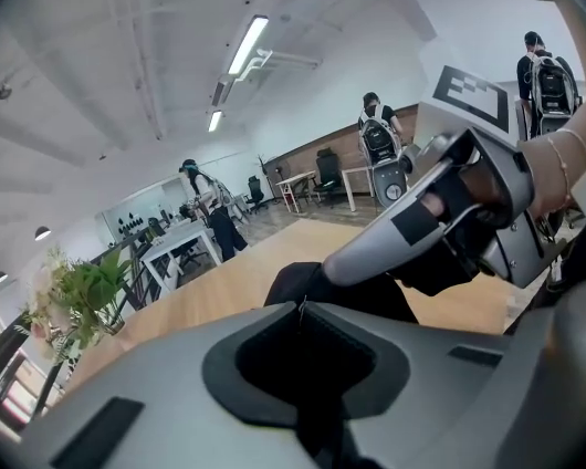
Point 321,196 lies at roughly 12.6 feet from the camera.
Point 191,100 lies at roughly 9.2 feet from the camera.
Point 168,128 lies at roughly 11.6 feet from the camera.
